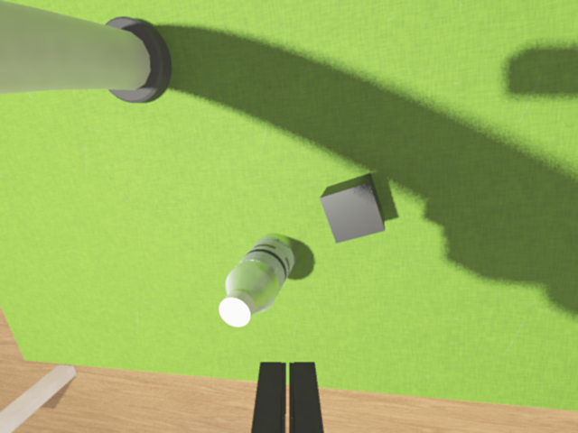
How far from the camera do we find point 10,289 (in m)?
0.578

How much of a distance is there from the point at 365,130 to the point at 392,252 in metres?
0.143

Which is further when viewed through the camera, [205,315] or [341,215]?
[205,315]

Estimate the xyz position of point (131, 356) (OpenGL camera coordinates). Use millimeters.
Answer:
(-267, -238, -553)

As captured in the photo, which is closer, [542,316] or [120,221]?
[542,316]

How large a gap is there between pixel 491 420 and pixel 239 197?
136.1 cm

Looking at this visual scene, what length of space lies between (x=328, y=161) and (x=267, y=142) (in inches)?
2.88

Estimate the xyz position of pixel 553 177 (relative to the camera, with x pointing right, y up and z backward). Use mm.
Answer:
(256, 38, -316)

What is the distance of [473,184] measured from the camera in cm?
33.6

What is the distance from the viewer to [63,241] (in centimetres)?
50.9

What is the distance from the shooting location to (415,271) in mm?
380

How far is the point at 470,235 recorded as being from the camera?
35.2cm

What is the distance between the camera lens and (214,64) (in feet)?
1.195

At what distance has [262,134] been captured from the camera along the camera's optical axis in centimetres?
37.6

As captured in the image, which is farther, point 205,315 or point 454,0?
point 205,315

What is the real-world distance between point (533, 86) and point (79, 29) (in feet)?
1.318

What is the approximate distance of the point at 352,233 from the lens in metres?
0.331

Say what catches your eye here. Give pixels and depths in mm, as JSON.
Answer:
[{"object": "bottle", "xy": [257, 279], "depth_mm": 318}, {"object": "cube", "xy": [353, 208], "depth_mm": 323}]
